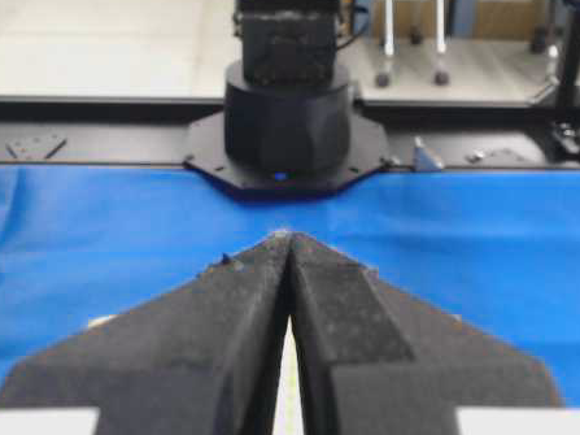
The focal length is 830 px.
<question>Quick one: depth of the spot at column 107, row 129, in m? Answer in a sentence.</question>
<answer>The spot at column 107, row 129 sits 0.910 m from the camera.</answer>
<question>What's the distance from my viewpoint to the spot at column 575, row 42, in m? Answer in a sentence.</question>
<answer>The spot at column 575, row 42 sits 0.881 m from the camera.</answer>
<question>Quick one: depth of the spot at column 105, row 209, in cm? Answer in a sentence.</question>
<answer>The distance from the camera to the spot at column 105, row 209 is 76.0 cm.</answer>
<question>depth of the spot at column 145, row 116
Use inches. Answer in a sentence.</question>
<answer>The spot at column 145, row 116 appears at a camera distance of 36.5 in.</answer>
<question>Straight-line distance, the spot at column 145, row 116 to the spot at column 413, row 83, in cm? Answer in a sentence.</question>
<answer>The distance of the spot at column 145, row 116 from the spot at column 413, row 83 is about 233.8 cm.</answer>
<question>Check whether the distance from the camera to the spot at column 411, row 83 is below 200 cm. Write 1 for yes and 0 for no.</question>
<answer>0</answer>
